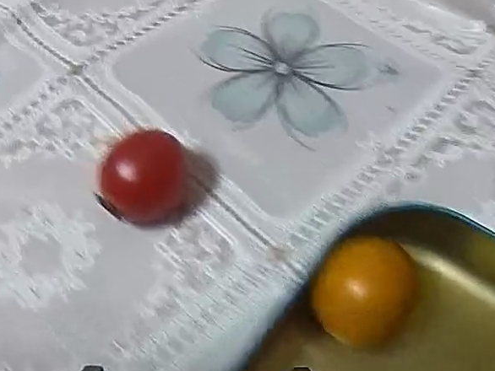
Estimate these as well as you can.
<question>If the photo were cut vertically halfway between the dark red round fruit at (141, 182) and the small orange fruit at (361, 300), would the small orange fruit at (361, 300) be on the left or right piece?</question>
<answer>Right.</answer>
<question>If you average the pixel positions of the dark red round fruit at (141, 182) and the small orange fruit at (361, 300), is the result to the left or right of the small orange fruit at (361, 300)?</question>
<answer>Left.</answer>
